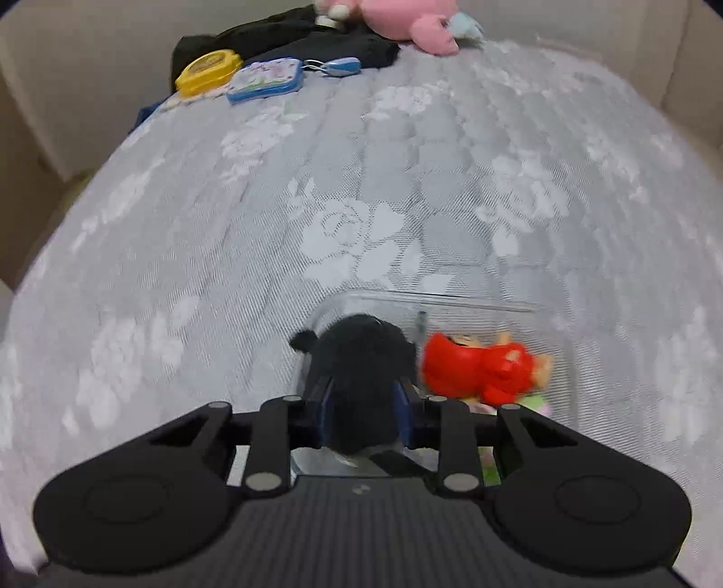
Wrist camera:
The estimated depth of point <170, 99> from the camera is 55 centimetres.
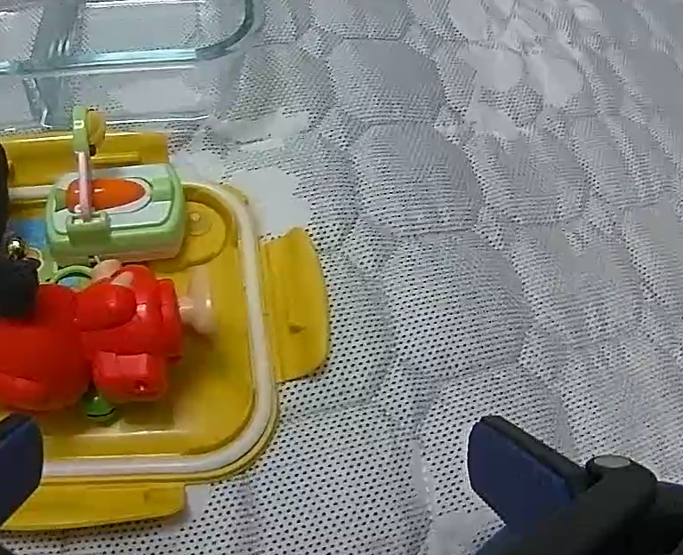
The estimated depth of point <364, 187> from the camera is 31 centimetres.
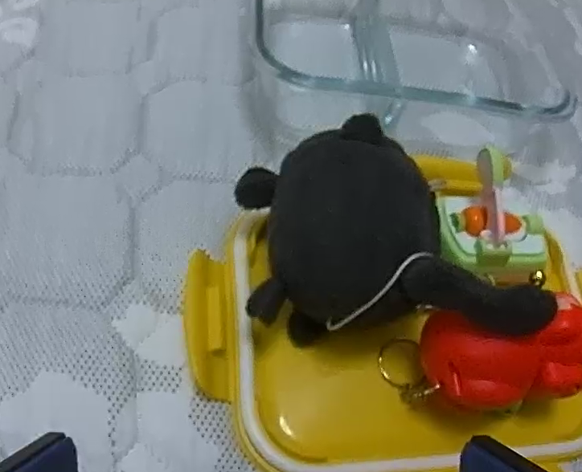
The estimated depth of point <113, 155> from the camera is 29 centimetres.
